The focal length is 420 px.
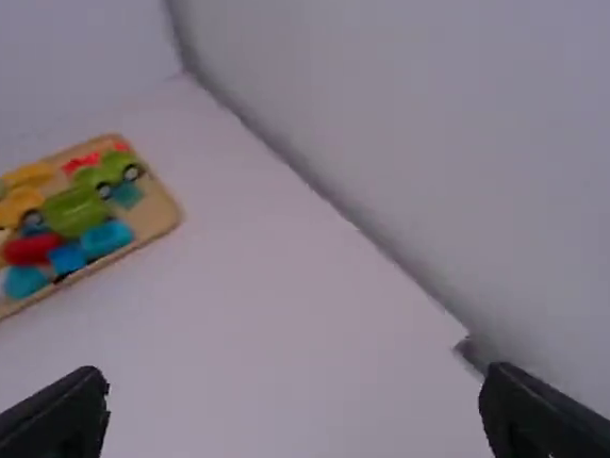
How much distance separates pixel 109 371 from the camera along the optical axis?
0.411 meters

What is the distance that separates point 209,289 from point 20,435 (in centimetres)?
41.7

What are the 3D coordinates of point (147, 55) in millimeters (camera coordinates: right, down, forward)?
(-296, -324, 775)

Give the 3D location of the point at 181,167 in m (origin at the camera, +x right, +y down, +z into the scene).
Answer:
(-0.187, -0.092, 0.627)

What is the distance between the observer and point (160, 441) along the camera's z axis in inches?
14.36

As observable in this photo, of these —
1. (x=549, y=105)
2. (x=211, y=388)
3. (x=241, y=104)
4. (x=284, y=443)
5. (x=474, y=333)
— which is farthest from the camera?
(x=241, y=104)

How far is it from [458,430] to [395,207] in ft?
0.769

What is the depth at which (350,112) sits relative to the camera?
468mm

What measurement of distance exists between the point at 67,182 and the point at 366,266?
1.504 feet

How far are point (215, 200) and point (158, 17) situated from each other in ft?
1.348

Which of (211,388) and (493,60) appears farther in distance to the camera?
(211,388)

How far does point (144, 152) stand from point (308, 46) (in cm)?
32.7

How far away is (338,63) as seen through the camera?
447 mm

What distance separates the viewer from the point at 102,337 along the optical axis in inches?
17.24

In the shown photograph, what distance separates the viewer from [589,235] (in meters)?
0.298

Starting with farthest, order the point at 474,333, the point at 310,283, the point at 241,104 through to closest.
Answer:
the point at 241,104, the point at 310,283, the point at 474,333

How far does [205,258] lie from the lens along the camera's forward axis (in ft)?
1.659

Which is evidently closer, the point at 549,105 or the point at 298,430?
the point at 549,105

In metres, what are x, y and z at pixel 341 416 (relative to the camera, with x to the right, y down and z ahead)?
(0.032, 0.169, 0.373)

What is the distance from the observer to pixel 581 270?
315 millimetres

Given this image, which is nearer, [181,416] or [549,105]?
[549,105]

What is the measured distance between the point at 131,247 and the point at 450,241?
0.373m

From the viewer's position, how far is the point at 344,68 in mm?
442
